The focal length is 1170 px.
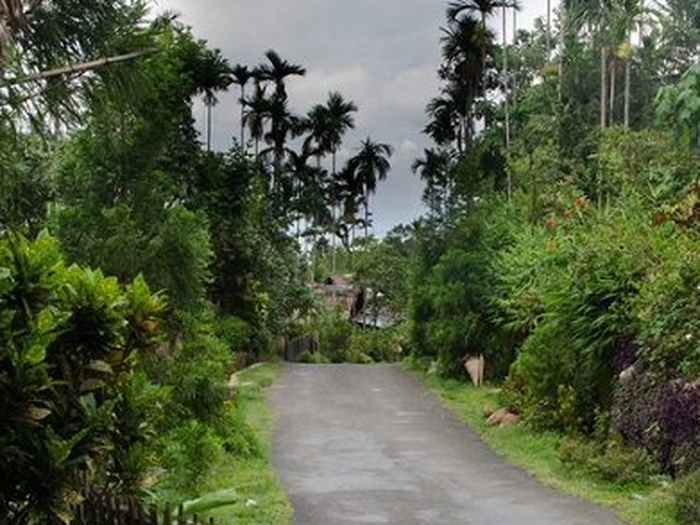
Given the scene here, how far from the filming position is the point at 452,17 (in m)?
53.6

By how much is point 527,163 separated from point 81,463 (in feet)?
108

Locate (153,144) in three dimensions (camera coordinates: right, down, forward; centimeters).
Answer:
(-314, -189, 1926)

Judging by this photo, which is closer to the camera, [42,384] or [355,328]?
[42,384]

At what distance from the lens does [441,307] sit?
92.3 feet

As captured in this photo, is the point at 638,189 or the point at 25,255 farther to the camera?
the point at 638,189

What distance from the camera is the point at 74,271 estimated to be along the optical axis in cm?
397

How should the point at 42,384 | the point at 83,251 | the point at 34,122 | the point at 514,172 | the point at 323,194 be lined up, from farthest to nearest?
the point at 323,194 > the point at 514,172 > the point at 83,251 > the point at 34,122 > the point at 42,384

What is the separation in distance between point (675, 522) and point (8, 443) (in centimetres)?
1009

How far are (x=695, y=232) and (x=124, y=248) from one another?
8916mm

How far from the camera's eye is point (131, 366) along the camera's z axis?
4.03 m

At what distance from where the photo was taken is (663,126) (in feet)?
99.5

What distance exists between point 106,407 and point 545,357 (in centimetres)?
1624

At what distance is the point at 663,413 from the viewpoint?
1471 centimetres

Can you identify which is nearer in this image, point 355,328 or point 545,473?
point 545,473

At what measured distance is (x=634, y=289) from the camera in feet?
57.5

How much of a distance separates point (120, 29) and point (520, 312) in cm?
1167

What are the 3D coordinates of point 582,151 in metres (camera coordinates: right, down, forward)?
(8.25, -3.94, 41.02)

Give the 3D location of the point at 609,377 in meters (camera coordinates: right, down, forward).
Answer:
(3.99, 1.76, 17.63)

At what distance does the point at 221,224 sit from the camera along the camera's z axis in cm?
3384

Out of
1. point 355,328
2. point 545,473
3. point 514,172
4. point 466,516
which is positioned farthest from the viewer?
point 355,328

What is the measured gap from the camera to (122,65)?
1148 centimetres

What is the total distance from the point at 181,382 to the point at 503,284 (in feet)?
36.8
